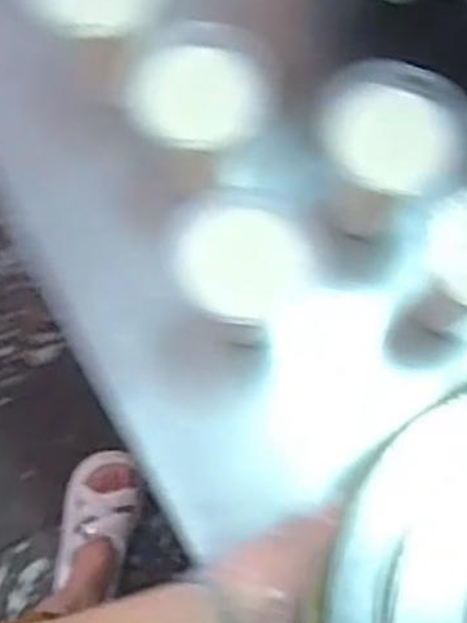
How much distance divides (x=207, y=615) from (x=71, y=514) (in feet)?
2.875

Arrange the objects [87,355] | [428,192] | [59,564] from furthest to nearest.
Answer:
[59,564] > [87,355] > [428,192]

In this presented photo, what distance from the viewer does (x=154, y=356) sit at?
0.627 m

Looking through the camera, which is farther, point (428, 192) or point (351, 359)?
point (351, 359)

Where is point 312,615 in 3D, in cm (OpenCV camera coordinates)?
(5.3, 20.1, 53.9)

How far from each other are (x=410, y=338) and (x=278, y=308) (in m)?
0.107

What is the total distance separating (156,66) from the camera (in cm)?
55.1

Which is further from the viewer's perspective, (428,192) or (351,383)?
(351,383)

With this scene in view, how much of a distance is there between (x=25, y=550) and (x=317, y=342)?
90.0 cm

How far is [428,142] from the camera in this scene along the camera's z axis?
0.538 meters

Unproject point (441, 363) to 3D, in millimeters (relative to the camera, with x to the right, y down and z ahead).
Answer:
(164, 41, 636)

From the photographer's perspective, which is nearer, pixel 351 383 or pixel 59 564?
pixel 351 383

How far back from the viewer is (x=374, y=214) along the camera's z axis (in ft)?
2.070

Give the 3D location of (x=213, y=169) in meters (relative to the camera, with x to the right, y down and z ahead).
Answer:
(-0.015, -0.107, 0.623)

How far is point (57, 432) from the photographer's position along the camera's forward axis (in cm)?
138.9

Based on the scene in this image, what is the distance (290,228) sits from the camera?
2.088ft

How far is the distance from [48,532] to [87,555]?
0.490 ft

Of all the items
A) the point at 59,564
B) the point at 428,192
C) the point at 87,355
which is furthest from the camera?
the point at 59,564

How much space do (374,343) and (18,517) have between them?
0.915 metres

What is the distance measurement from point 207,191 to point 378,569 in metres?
0.300

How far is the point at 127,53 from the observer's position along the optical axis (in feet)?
1.845

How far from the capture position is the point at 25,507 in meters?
1.375

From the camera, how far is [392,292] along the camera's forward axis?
642 mm
